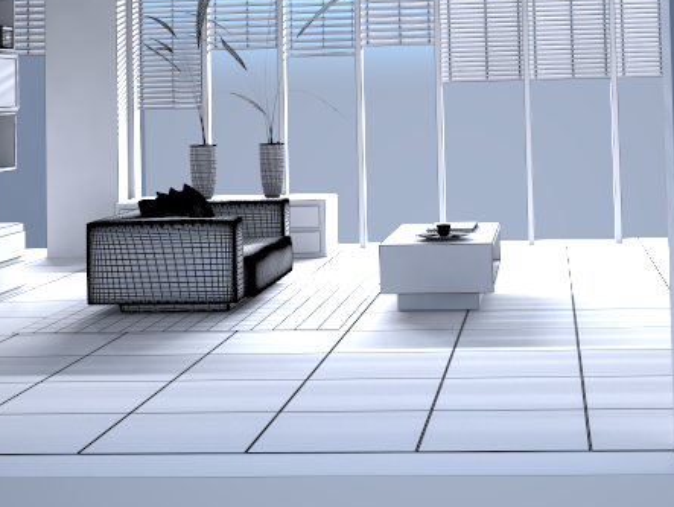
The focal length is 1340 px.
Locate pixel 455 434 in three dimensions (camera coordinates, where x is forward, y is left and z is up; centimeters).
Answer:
(504, -44, -65)

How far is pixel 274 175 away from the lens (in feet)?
35.5

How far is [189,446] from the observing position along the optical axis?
16.6ft

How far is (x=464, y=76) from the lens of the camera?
1097cm

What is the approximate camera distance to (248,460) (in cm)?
484

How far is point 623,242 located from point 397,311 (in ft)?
11.9

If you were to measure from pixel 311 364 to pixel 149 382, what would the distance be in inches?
29.5

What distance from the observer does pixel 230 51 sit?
10.5 metres

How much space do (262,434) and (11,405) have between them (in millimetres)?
1262

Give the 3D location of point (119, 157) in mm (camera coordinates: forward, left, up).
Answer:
(11130, 1768, 785)

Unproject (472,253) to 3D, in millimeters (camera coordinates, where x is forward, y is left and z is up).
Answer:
(7700, -769, -3)

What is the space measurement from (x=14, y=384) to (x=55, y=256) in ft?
16.7

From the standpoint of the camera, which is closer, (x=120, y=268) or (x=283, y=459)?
(x=283, y=459)

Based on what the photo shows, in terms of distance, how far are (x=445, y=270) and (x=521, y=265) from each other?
2089mm

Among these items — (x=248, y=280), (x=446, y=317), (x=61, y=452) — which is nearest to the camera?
(x=61, y=452)

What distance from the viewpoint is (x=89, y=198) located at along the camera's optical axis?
11.2 m

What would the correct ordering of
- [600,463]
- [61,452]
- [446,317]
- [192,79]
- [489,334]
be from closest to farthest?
[600,463] < [61,452] < [489,334] < [446,317] < [192,79]

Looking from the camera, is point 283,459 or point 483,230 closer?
point 283,459

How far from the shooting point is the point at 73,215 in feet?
36.8

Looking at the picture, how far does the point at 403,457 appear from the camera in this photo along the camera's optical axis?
478cm

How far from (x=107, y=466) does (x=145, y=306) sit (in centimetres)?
335

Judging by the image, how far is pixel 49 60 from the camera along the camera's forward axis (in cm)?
1110

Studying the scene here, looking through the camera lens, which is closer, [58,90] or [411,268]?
[411,268]
